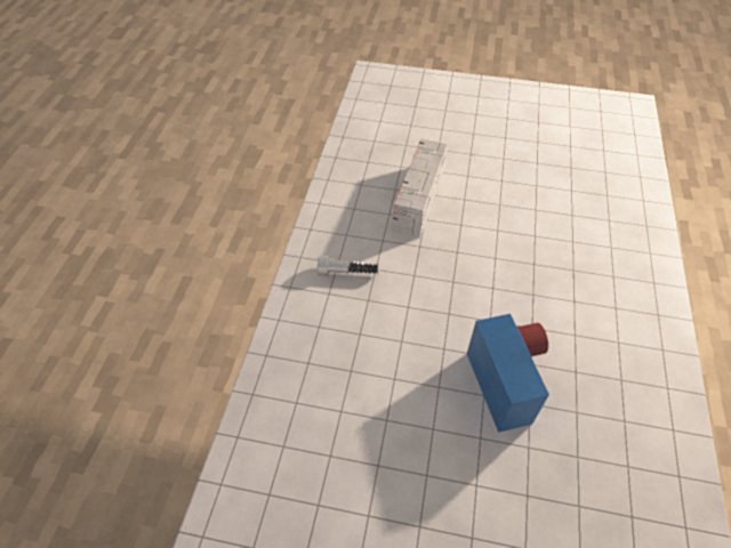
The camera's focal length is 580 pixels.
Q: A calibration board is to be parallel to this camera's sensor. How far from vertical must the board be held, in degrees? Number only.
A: 52
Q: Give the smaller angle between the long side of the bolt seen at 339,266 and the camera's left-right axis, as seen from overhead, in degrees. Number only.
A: 4
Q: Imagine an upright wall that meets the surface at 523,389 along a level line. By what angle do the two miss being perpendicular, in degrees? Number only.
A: 0
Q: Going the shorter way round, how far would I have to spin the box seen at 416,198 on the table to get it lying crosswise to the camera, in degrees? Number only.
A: 72
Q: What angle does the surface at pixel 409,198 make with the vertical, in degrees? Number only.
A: 90
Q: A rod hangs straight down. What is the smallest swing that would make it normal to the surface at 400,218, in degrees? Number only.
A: 90
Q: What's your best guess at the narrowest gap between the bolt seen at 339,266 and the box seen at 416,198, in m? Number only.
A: 0.07
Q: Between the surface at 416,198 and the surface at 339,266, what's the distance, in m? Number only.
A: 0.14
